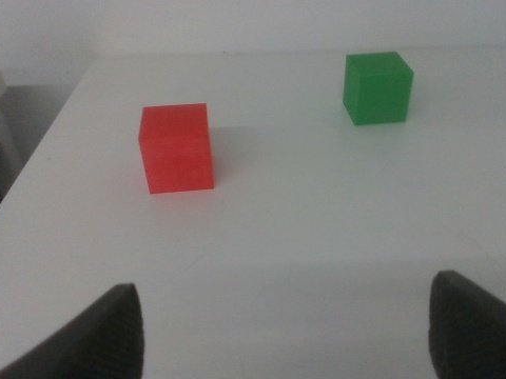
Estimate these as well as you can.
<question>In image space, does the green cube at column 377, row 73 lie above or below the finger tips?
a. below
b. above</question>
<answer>b. above</answer>
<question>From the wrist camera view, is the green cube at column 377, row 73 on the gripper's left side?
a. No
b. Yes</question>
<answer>a. No</answer>
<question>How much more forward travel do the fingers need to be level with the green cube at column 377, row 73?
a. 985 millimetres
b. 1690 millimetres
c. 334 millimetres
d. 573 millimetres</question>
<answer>c. 334 millimetres</answer>
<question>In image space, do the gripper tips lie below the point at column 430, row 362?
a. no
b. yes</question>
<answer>a. no</answer>
